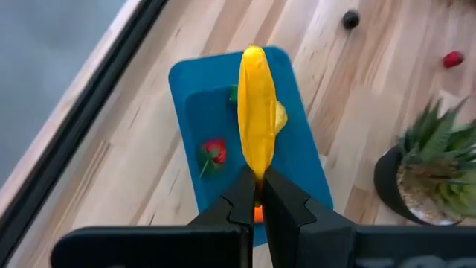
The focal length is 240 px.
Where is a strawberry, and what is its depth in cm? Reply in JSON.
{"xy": [213, 149], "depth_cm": 26.0}
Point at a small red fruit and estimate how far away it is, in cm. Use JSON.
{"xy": [454, 59], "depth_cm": 35.6}
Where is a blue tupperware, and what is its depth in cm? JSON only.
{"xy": [202, 77], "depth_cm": 27.3}
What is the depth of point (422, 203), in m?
0.256
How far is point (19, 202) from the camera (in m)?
0.243
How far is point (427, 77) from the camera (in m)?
0.360
